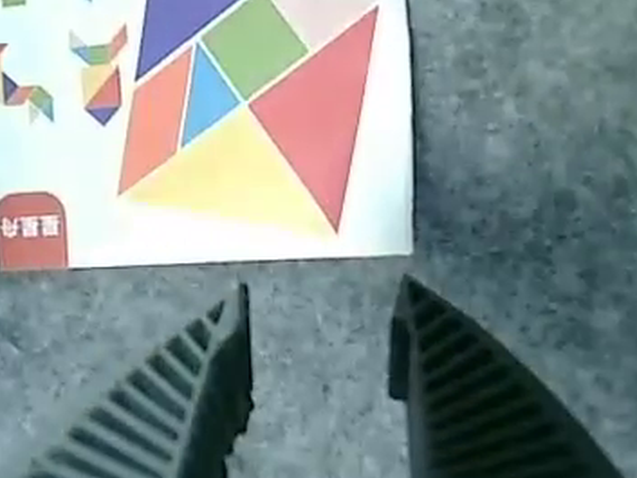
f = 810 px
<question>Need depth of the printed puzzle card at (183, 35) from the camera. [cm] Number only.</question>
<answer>17</answer>
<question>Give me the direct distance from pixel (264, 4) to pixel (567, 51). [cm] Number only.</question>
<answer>6</answer>
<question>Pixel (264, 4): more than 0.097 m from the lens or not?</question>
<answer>yes</answer>
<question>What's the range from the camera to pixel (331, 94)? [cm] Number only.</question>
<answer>16</answer>
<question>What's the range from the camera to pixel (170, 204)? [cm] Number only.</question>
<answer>17</answer>
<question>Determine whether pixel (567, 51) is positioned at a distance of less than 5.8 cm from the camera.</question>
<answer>no</answer>
